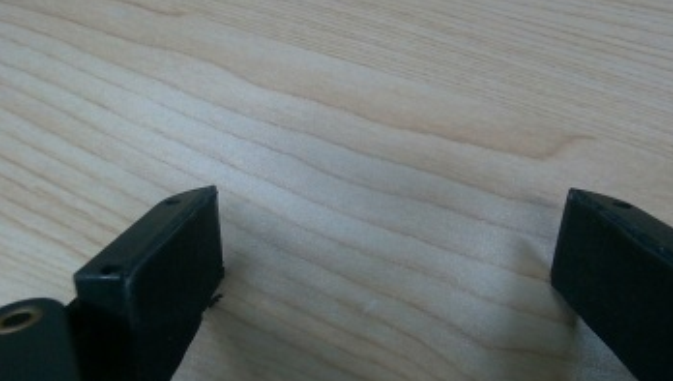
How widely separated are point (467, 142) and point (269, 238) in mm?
63

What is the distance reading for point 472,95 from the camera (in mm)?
130

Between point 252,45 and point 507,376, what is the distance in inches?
4.81

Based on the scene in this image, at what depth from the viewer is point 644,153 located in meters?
0.12

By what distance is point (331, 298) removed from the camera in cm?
10.2

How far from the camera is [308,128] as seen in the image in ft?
0.41

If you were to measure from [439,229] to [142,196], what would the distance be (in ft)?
0.27

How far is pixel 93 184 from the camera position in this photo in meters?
0.12

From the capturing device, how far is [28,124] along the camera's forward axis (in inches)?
5.02

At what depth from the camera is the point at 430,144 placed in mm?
122

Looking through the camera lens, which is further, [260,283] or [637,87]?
[637,87]

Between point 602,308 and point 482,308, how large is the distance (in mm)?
29

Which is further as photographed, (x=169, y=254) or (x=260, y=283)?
(x=260, y=283)

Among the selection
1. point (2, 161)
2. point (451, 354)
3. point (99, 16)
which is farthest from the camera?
point (99, 16)

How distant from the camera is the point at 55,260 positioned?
0.11 m

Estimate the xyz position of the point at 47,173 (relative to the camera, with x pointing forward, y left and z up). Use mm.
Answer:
(120, 82, 5)

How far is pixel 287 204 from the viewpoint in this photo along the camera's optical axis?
114 mm

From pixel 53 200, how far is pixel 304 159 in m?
0.07

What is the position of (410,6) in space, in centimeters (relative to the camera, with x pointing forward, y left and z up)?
(14.9, -2.7, 6.5)

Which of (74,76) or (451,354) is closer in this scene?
(451,354)

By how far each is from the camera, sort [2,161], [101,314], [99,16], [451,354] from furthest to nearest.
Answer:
1. [99,16]
2. [2,161]
3. [451,354]
4. [101,314]

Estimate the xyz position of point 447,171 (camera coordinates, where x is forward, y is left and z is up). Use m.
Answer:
(0.118, -0.031, 0.005)

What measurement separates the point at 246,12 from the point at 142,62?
40 mm
